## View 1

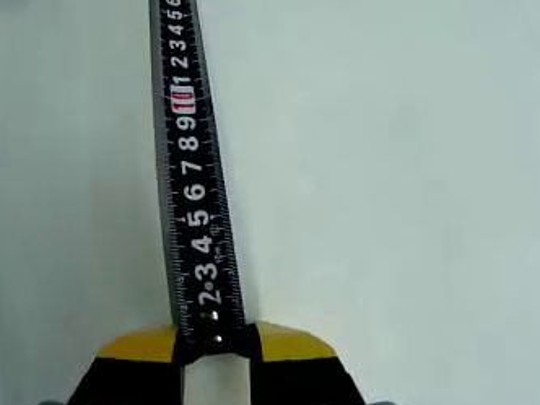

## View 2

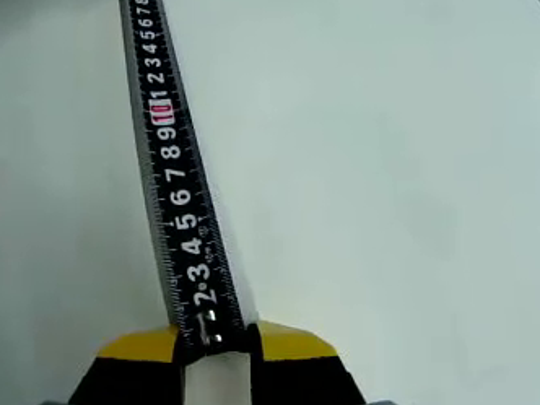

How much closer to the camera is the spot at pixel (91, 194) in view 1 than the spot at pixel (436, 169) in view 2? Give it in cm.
3.3 centimeters
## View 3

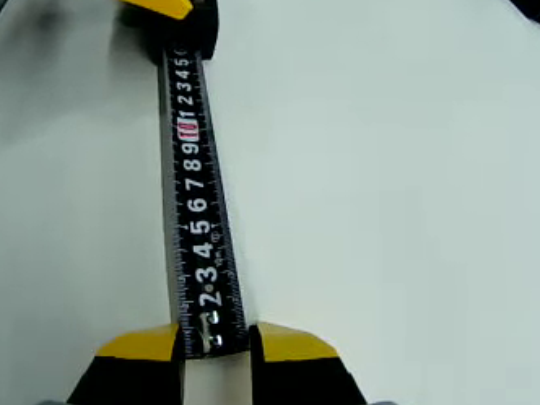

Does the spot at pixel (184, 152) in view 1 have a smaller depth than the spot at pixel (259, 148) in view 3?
Yes
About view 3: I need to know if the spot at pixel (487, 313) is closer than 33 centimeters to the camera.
Yes
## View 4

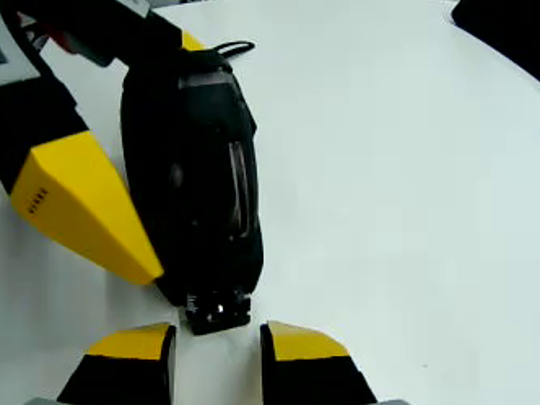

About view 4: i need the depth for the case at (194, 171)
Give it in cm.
About 10.5 centimeters
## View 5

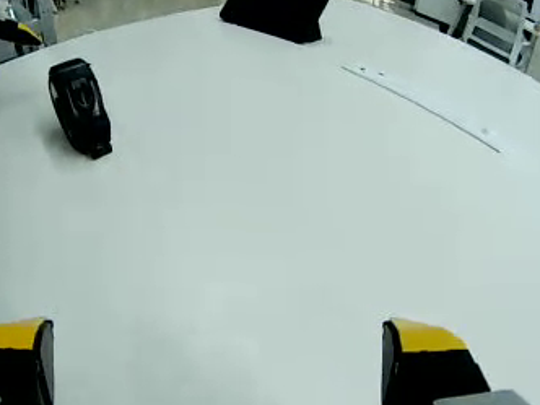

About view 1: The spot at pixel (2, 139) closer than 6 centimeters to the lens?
No
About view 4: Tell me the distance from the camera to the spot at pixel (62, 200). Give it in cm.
About 7.3 centimeters
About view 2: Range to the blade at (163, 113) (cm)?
About 13.7 centimeters
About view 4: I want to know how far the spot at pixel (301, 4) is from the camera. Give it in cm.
About 41.6 centimeters
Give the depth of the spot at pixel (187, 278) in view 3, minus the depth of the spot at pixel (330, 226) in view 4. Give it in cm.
-5.5 centimeters
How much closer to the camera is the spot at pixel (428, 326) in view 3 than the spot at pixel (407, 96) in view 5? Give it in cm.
35.7 centimeters
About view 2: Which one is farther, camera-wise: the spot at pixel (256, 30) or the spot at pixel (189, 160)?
The spot at pixel (256, 30)
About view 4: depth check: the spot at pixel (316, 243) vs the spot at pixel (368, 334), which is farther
The spot at pixel (316, 243)
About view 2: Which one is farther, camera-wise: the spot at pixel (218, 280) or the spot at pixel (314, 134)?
The spot at pixel (314, 134)
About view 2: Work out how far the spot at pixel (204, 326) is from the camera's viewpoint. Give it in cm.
About 11.4 centimeters
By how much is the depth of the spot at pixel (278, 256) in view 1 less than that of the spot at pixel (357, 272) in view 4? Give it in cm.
2.1 centimeters
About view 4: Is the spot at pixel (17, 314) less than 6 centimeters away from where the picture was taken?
No
